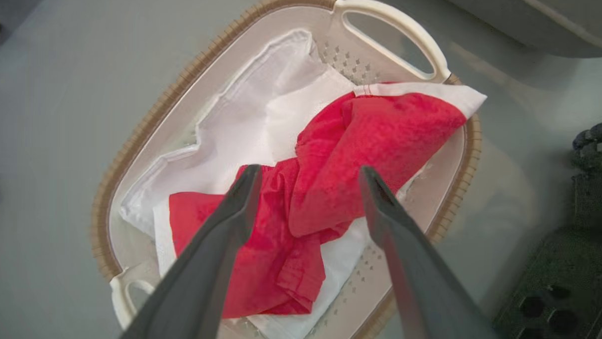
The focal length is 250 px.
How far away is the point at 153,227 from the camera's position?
0.214 metres

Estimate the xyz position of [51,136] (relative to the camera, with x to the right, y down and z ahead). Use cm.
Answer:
(-38.7, -5.0, 36.0)

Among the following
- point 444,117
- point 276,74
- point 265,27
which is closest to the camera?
point 444,117

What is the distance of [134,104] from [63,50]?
0.172m

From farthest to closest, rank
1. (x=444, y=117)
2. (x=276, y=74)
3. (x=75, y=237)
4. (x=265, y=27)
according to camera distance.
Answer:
(x=75, y=237), (x=276, y=74), (x=265, y=27), (x=444, y=117)

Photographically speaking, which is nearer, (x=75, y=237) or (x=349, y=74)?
(x=349, y=74)

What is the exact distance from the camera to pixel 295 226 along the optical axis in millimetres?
203

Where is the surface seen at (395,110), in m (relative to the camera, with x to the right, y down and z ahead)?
(0.078, -0.048, 0.194)

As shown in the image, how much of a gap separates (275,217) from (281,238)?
1.9 cm

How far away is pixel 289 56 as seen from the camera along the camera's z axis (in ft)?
0.836

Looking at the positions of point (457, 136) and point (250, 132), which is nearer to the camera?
point (457, 136)

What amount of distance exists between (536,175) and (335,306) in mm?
353

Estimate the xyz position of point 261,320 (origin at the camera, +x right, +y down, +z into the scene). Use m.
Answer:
(-0.036, 0.137, 0.223)

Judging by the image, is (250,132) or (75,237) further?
(75,237)

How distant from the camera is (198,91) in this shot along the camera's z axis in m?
0.211

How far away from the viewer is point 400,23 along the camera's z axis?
0.614 ft

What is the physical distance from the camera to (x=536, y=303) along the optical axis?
235 mm

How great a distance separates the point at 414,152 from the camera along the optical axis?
0.634 feet

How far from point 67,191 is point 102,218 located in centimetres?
26.0

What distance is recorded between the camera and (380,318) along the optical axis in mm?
185

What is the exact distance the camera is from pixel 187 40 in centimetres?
37.4

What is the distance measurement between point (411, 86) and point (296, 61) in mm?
124

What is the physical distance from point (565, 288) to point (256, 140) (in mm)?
341
